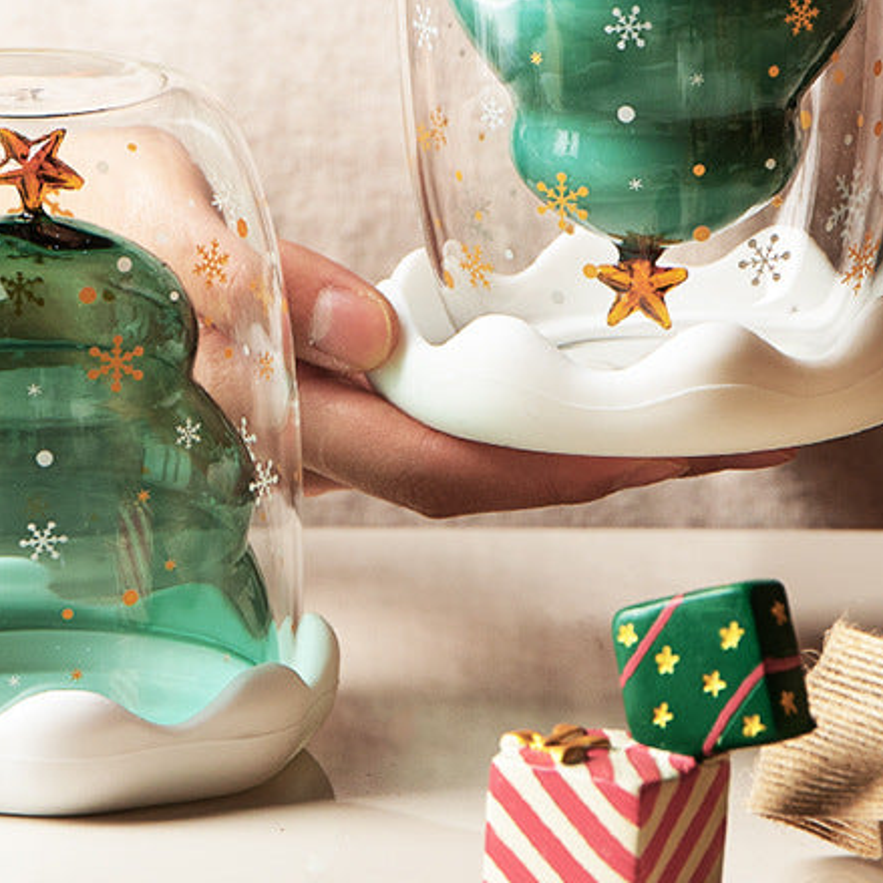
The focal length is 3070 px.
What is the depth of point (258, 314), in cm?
52.7
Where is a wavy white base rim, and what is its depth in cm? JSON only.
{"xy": [662, 381], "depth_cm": 52.5}
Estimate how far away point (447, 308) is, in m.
0.58
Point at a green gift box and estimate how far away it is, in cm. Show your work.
Location: (713, 668)
Edges: (618, 662), (805, 674)
Span in pixels = √((805 - 618)² + (674 - 662)²) = 187 px
Real span ≈ 2.7 cm
Depth = focal length × real span / span in pixels = 3070 × 2.7 / 187 = 44.3 cm
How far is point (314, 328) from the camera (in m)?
0.56
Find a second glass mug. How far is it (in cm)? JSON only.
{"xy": [662, 79], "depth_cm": 51.8}
